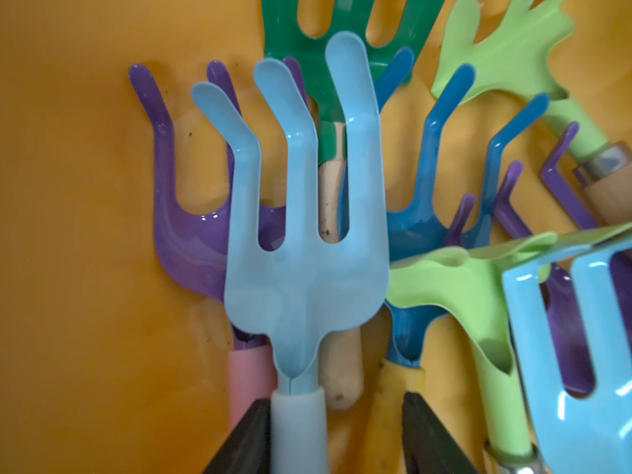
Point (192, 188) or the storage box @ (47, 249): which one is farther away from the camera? point (192, 188)
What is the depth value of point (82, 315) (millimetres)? 92 mm
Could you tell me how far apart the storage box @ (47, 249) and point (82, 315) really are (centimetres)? 2.1 cm
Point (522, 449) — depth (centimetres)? 8.3 cm
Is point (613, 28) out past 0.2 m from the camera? no
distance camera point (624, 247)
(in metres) 0.091 m
